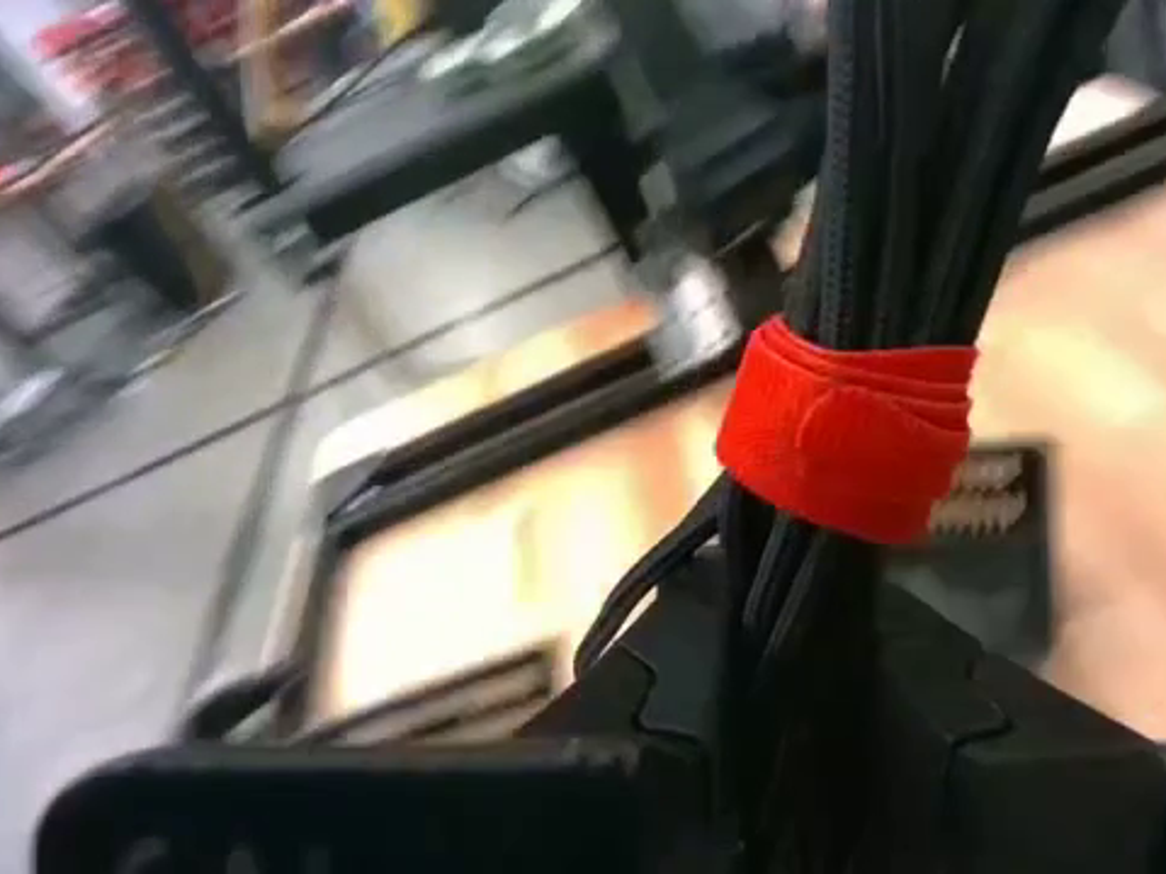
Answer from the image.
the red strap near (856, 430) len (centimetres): 2.5
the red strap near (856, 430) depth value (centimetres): 7.8
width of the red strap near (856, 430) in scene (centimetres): 1.8
